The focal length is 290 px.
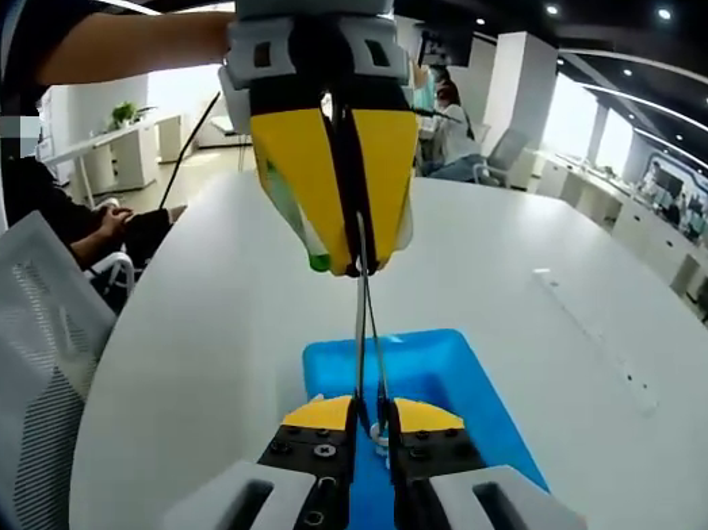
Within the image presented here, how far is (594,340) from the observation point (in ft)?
0.896

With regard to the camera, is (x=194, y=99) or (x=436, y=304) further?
(x=194, y=99)

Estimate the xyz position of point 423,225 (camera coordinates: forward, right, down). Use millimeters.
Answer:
(491, 121, -71)

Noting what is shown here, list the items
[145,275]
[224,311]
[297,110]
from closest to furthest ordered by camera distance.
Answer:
[297,110], [224,311], [145,275]

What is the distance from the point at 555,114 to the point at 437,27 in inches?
132.23

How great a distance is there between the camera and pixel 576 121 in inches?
128.72

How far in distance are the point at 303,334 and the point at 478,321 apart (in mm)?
191

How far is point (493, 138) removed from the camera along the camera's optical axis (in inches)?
128.73

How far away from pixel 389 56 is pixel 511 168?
2.213m

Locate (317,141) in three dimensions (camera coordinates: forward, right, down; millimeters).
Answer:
(82, -12, -38)

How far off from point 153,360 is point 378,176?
255 mm

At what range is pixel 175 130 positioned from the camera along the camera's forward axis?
2992mm

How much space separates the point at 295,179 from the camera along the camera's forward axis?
80mm

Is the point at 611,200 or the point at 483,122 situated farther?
the point at 483,122

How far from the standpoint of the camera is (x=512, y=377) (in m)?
0.230

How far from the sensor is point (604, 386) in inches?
8.26

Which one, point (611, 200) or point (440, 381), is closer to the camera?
point (440, 381)

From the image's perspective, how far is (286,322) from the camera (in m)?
0.272

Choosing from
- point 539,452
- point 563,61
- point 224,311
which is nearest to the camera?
point 539,452

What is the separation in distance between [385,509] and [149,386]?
20.9 cm

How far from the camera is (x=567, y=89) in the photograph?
2.966 metres

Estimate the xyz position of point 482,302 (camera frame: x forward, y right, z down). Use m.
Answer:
(0.325, 0.158, 0.046)

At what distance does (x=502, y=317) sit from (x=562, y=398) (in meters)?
0.125
